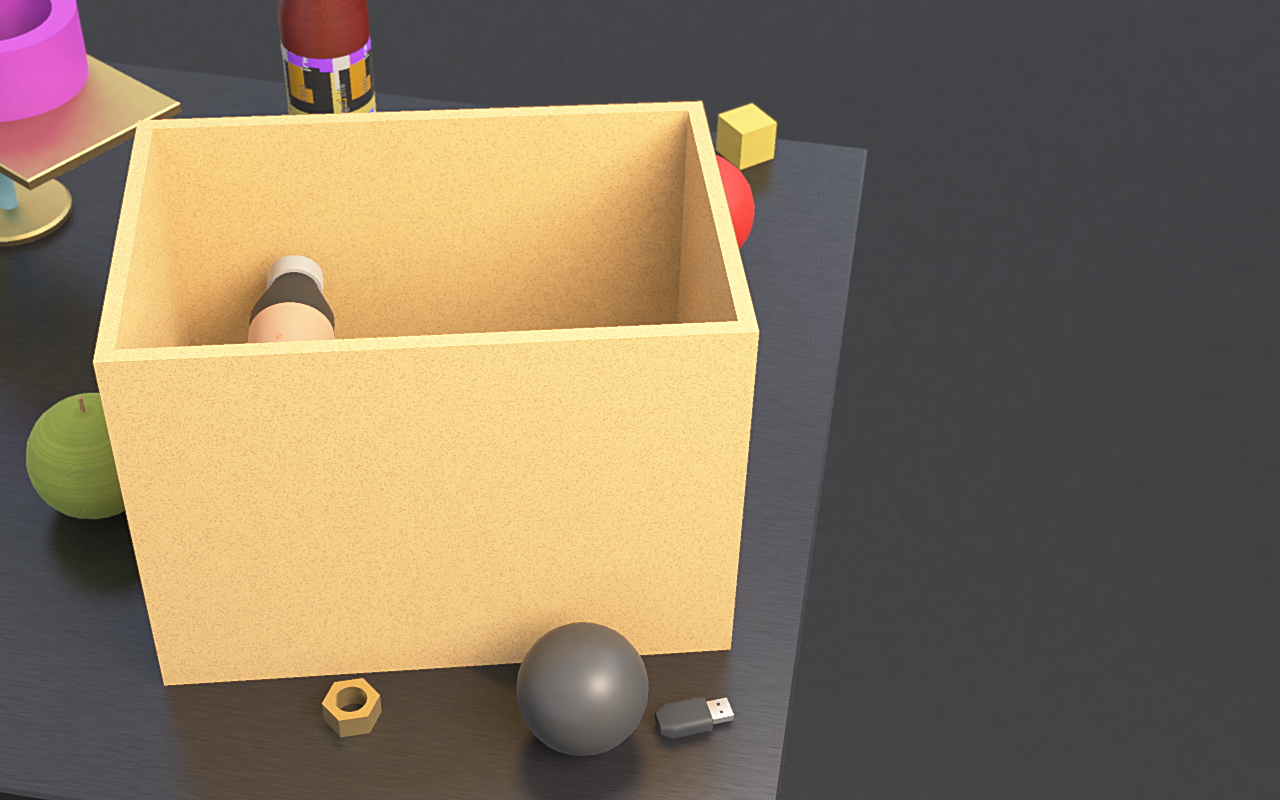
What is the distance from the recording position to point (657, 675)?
3.178 ft

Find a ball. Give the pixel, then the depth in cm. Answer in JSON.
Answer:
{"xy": [582, 688], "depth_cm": 88.5}

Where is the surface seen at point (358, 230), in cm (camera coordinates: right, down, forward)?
(-15.6, -9.4, 101.1)

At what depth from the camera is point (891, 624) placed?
82.52 inches

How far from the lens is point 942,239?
2.672 meters

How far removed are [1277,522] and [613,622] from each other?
1.510m

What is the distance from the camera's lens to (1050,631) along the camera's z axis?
2.095 meters

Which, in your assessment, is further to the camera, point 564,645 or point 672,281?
point 672,281

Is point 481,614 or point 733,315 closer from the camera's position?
point 733,315

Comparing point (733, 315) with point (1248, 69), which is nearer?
point (733, 315)

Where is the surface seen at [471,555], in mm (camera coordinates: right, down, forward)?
(-85, 78, 916)

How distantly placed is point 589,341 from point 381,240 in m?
0.229

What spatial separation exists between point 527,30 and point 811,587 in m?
1.342

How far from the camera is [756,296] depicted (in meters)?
1.221

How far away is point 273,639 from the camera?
0.940 meters

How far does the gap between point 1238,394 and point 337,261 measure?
1703 millimetres

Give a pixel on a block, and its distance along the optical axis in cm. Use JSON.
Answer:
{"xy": [746, 136], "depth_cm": 131.9}

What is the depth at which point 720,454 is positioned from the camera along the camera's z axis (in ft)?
2.915

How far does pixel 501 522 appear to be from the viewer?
0.903 meters
